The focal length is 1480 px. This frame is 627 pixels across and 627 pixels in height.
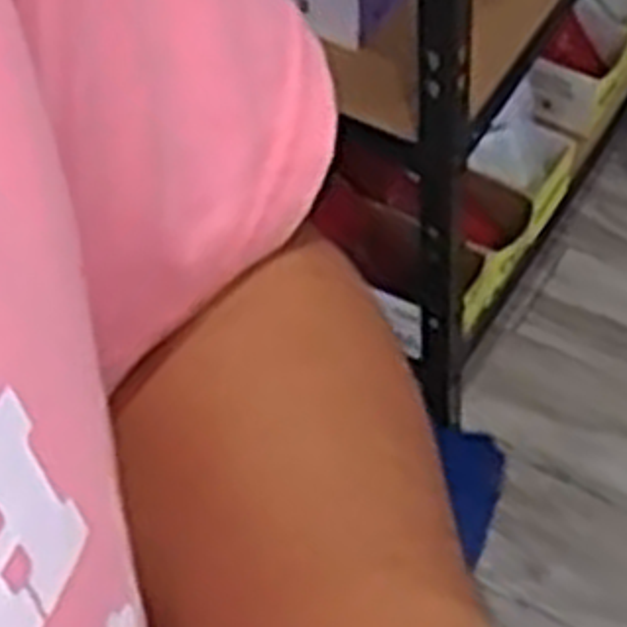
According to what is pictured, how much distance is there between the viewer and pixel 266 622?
12.35 inches

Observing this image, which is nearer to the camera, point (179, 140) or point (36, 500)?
point (36, 500)

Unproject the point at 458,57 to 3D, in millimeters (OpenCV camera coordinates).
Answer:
(111, -195, 1130)

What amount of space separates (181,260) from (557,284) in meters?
1.414

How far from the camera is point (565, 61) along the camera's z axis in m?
1.614

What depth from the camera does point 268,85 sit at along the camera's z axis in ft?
1.199

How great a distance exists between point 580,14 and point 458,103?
1.817ft

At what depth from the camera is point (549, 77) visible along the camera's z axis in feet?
5.263

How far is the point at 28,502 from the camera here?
236 millimetres

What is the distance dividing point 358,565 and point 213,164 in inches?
4.08

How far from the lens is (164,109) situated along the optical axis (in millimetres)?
335

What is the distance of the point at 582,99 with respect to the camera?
63.45 inches

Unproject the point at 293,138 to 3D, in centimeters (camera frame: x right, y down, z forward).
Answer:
(-0.5, -4.3, 37.1)

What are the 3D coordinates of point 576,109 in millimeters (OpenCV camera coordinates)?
(289, -224, 1612)

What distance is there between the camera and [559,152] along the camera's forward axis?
1555mm

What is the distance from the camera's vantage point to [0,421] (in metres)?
0.232

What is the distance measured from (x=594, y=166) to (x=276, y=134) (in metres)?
1.468

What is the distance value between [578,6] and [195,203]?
140.1 centimetres

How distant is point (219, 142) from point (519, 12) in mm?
1066
